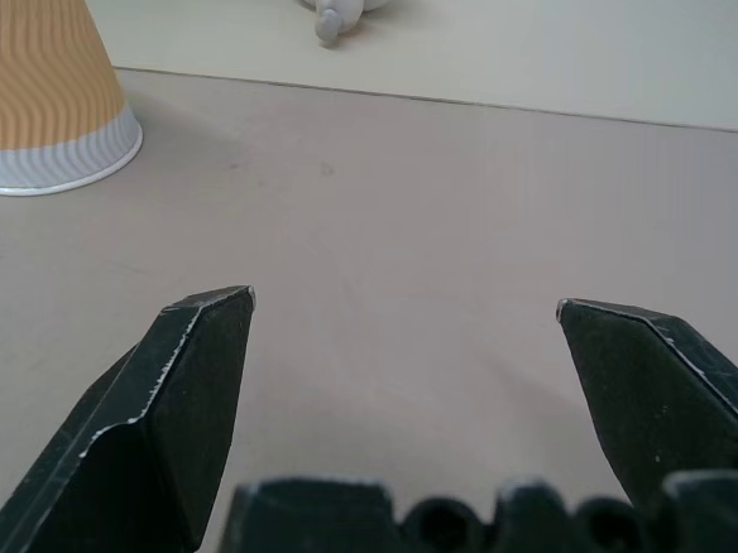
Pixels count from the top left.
Query: Quick one: point column 696, row 405 nearer the lens than the cup @ column 38, row 91?
[A] No [B] Yes
Result: B
Query: Distance of point column 219, row 171 from the lens?
[A] 10.4 cm [B] 22.2 cm
Result: B
Query: Say which is nearer to the lens: point column 363, row 452 or point column 185, row 100.
[A] point column 363, row 452 [B] point column 185, row 100
Result: A
Query: What's the distance from my viewpoint to point column 147, row 376?
[A] 1.7 cm [B] 6.2 cm [C] 3.3 cm [D] 0.9 cm
Result: B
